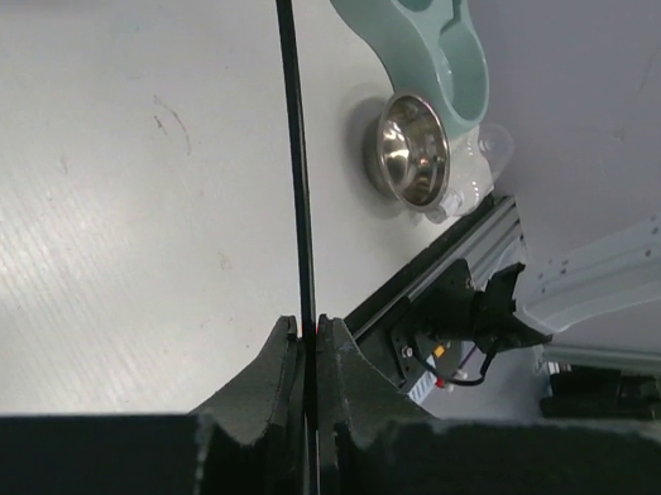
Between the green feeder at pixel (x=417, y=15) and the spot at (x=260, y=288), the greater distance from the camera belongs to the green feeder at pixel (x=417, y=15).
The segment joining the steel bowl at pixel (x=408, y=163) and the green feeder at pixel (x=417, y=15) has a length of 155 millimeters.
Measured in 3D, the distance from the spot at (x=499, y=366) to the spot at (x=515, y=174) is 306 millimeters.
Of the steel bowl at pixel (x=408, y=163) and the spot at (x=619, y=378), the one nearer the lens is the steel bowl at pixel (x=408, y=163).
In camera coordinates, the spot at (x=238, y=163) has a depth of 423 millimeters.
